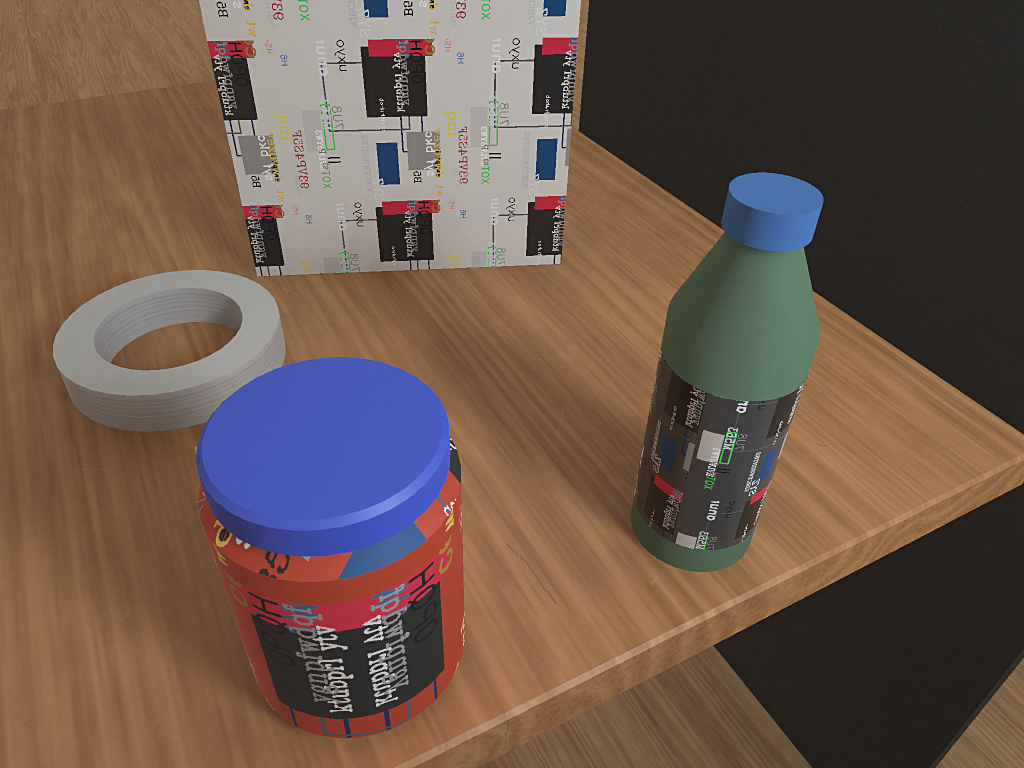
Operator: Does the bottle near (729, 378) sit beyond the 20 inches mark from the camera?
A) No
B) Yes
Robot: A
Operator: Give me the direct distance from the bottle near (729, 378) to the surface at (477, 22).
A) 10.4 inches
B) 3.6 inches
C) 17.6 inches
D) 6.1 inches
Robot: A
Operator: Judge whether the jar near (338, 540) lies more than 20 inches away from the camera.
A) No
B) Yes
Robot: A
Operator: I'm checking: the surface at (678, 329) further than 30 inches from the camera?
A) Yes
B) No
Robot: B
